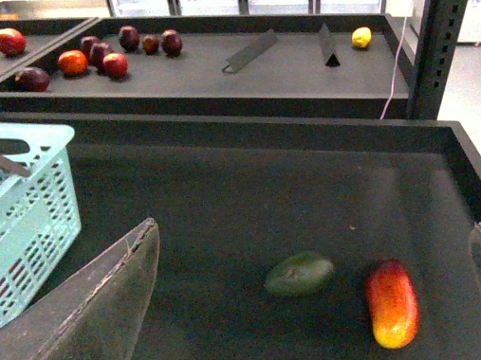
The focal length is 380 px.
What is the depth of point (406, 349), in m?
0.460
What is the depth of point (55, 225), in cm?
55.5
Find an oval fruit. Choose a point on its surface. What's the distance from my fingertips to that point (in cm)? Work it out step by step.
Where the fingertips would meet: at (312, 235), depth ≈ 10.0 cm
Oval fruit: at (393, 303), depth ≈ 45.8 cm
Forward = object depth - fingertip depth = 45.8 - 10.0 = 35.8 cm
Right of the fingertips ≈ 12.7 cm
Down from the fingertips ≈ 16.5 cm
Total distance = √(forward² + right² + down²) = √(35.8² + 12.7² + 16.5²) = 41.4 cm
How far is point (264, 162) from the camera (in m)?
0.800
